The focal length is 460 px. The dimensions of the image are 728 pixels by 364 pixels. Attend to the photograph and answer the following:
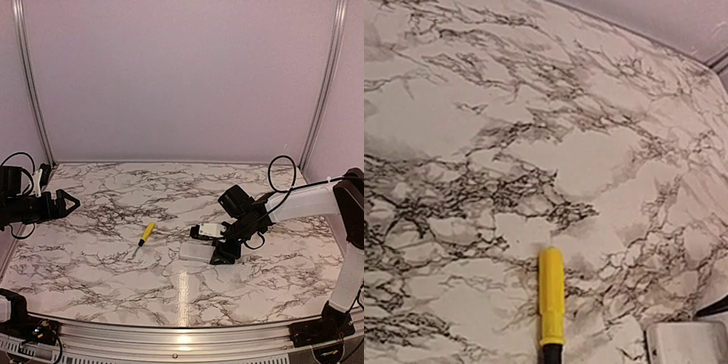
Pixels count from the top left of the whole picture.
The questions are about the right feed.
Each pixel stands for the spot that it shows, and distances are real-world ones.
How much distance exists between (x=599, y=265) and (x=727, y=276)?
0.240 metres

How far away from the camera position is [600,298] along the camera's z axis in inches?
15.72

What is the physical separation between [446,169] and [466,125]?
5.5cm

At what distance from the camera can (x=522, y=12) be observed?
55.7 centimetres

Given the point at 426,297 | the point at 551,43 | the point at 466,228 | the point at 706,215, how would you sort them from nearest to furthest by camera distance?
1. the point at 426,297
2. the point at 466,228
3. the point at 551,43
4. the point at 706,215

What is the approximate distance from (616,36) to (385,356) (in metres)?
0.586

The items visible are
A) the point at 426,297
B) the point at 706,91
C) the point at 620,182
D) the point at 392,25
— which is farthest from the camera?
the point at 706,91

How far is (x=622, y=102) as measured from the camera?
0.595 meters

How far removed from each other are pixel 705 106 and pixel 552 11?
0.339 metres

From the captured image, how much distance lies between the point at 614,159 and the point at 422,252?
0.889 feet

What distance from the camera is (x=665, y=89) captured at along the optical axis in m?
0.709

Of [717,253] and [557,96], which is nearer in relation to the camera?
[557,96]

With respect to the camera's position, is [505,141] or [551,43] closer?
[505,141]

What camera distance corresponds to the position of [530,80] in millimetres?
492

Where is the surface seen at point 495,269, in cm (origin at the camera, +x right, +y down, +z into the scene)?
(-3.8, 6.6, 34.4)

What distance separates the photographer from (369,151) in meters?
0.324

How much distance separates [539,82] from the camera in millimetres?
500

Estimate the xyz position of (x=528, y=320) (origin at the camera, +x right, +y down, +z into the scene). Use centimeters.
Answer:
(-1.2, 10.4, 33.9)

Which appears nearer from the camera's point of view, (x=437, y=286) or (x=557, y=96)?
(x=437, y=286)

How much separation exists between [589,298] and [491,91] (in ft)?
0.704

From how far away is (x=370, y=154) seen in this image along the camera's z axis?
32.4 cm

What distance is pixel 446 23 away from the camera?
0.457 m

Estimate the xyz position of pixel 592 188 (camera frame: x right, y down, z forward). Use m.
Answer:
(0.047, 0.007, 0.466)
